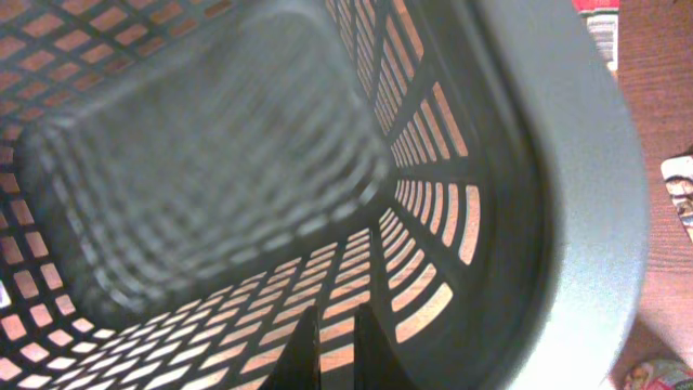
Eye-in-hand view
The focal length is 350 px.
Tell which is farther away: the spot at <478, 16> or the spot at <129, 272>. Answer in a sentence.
Of the pair the spot at <478, 16> and the spot at <129, 272>, the one farther out is the spot at <129, 272>.

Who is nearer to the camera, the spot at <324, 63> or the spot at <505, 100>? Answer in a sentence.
Comparing how far the spot at <324, 63> and the spot at <505, 100> are from the camera, the nearer is the spot at <505, 100>.

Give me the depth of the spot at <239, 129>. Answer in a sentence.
In camera coordinates, the spot at <239, 129> has a depth of 33.9 cm.

